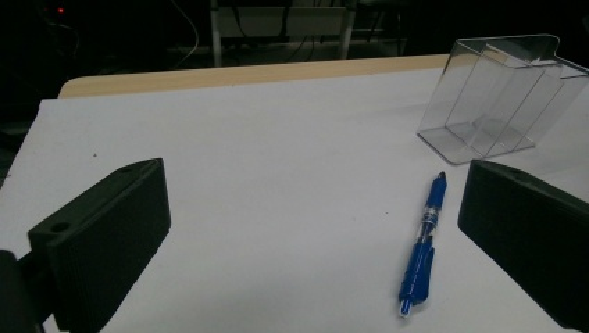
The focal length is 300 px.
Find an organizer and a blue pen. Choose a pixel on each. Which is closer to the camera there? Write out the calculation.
Organizer: pixel (507, 86), depth ≈ 23.6 cm
Blue pen: pixel (414, 290), depth ≈ 18.4 cm
Compare the depths: 18.4 < 23.6
Answer: blue pen
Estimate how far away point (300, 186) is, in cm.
25.4
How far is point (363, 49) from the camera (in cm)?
220.1
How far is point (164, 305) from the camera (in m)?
0.17
